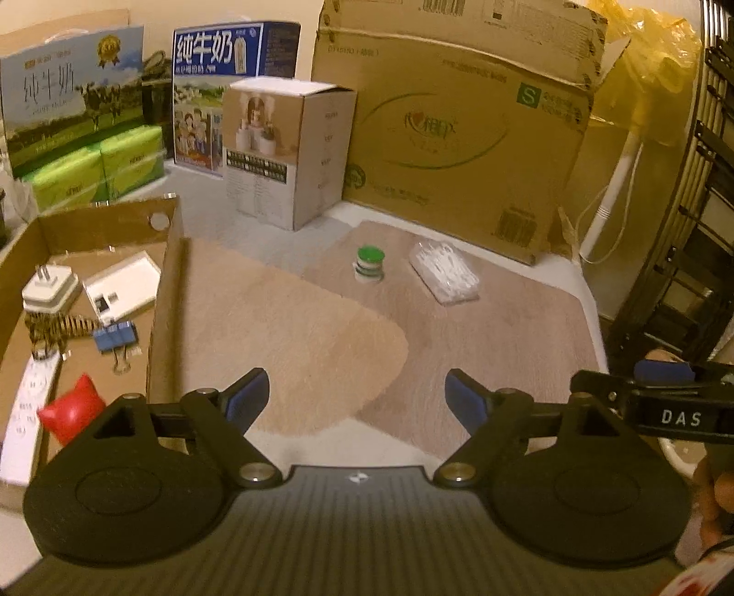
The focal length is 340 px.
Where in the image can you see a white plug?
(47, 284)

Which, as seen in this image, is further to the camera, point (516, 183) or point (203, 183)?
point (203, 183)

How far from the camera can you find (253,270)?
0.37 m

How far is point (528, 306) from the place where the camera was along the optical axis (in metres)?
0.39

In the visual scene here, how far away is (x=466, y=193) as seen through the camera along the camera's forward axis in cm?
45.0

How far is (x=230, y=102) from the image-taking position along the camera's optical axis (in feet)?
1.21

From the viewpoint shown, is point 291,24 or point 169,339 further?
point 291,24

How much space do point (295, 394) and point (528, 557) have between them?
0.780 ft

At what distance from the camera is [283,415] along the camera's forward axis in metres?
0.24

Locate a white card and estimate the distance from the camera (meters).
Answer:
[123, 286], 0.305 meters

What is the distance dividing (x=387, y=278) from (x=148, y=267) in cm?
27.7

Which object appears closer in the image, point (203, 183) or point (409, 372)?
point (409, 372)

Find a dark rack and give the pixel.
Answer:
(688, 229)

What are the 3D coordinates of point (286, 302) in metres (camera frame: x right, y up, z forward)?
(-0.072, -0.012, 0.337)

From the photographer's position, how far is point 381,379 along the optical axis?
0.28 metres

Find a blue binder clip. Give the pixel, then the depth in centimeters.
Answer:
[116,337], 24.4 centimeters

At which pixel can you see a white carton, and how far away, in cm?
(287,151), 37.5 cm

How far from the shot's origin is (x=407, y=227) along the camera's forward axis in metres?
0.49

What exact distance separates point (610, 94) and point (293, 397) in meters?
0.90

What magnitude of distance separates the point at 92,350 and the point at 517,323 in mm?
445

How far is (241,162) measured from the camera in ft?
1.36

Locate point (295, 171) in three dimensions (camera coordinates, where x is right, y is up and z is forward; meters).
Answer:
(-0.075, 0.141, 0.387)

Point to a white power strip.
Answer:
(25, 412)
